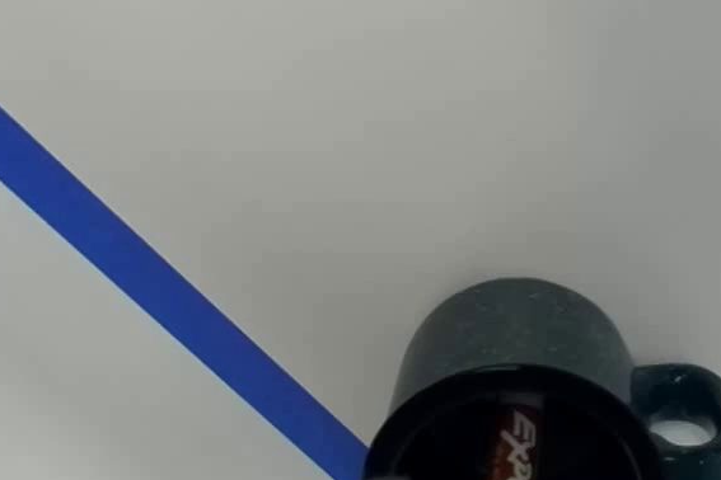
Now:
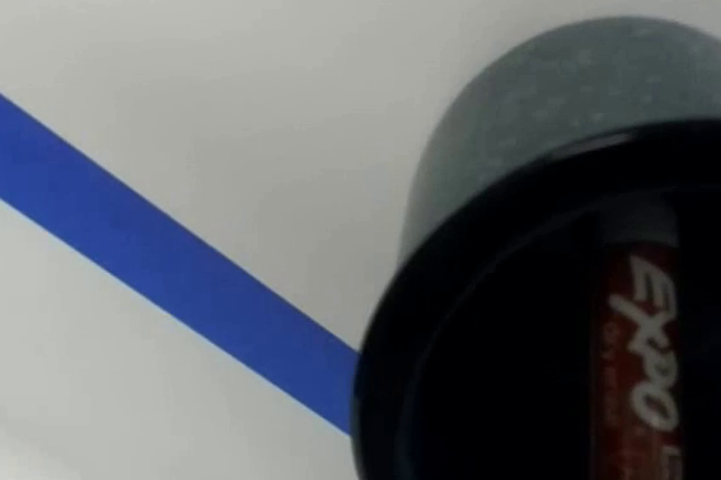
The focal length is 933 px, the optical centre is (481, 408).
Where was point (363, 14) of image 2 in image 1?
[388, 258]
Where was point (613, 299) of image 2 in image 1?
[502, 432]
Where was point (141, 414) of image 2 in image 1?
[218, 462]
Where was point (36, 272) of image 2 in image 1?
[174, 370]
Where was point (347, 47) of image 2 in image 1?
[377, 273]
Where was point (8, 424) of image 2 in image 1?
[132, 458]
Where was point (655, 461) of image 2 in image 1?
out of view
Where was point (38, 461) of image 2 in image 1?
out of view
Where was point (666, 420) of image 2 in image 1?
out of view
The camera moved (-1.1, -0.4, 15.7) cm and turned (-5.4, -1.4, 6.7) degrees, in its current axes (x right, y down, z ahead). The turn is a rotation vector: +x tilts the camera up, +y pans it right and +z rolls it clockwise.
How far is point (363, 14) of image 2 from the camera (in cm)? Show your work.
Match in image 1: (388, 258)
Lens distortion: small
With the camera's turn undone = (388, 258) rotated by (5.4, 1.4, -6.7) degrees = (387, 178)
Disparity in y = 178 − 14 = 164 px
Pixels from centre = 178 − 408 = -230 px
Depth = (focal length × move down − pixels from centre × move ahead) / disparity = (933 × (-0.4) − (-230) × 15.7) / 164 = (-373.2 − (-3611)) / 164 = 3237.8 / 164 = 19.7 cm
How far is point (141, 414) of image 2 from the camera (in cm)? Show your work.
Match in image 1: (218, 462)
Lens distortion: small
With the camera's turn undone = (218, 462) rotated by (5.4, 1.4, -6.7) degrees = (246, 403)
Disparity in x = 246 − 141 = 105 px
Pixels from centre = 246 − 481 = -235 px
Depth = (focal length × move right − pixels from centre × move ahead) / disparity = (933 × (-1.1) − (-235) × 15.7) / 105 = (-1026.3 − (-3689.5)) / 105 = 2663.2 / 105 = 25.4 cm
